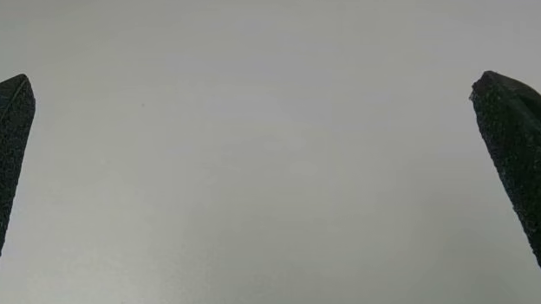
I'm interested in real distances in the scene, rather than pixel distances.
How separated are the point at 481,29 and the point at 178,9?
20.1 centimetres

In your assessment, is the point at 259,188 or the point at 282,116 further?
the point at 282,116

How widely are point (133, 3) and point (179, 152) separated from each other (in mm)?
163

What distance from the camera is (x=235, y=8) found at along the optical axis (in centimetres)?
38.7

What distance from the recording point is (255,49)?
1.156 ft

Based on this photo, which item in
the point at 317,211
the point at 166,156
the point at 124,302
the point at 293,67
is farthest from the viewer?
the point at 293,67

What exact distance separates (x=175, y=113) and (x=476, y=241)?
0.17 meters

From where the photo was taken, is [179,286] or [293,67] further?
[293,67]

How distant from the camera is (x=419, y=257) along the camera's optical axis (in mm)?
244

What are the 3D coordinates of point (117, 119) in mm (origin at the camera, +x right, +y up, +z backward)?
(-89, 19, -316)

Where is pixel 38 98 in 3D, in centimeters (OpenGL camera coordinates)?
(-14.5, 3.3, -33.5)

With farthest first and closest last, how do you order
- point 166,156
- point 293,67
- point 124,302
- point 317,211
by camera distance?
point 293,67 > point 166,156 > point 317,211 > point 124,302

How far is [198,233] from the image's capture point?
260 mm

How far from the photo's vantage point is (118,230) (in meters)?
0.26

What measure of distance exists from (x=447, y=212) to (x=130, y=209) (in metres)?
0.15

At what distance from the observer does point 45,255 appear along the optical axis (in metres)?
0.26

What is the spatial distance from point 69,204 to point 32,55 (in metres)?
0.14

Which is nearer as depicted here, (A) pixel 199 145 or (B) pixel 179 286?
(B) pixel 179 286

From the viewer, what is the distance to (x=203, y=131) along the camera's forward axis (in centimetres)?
30.4

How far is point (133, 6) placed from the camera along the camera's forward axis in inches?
15.76

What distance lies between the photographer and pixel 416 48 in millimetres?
340

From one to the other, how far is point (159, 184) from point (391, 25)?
181mm

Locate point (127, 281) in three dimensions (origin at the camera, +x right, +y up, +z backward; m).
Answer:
(-0.063, -0.056, -0.245)
